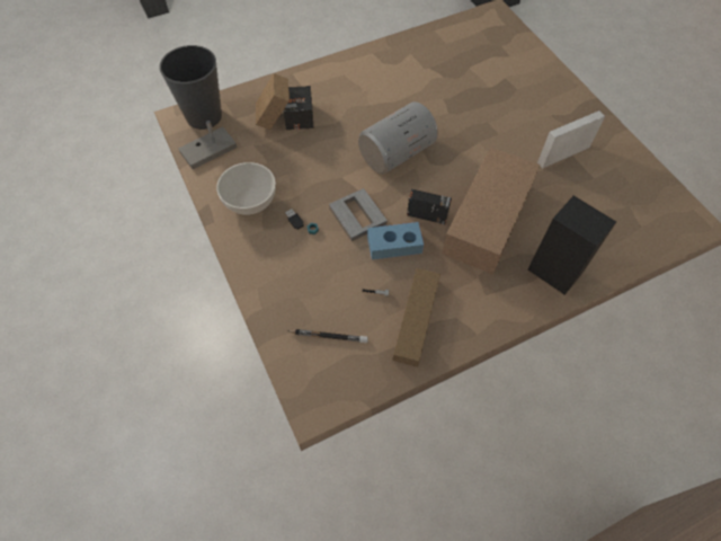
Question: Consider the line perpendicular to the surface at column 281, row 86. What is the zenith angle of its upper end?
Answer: 32°

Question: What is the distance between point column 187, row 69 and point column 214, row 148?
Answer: 139 mm

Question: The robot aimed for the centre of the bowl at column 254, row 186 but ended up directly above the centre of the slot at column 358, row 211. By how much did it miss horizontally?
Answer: 170 mm

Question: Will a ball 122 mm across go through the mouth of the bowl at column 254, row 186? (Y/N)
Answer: N

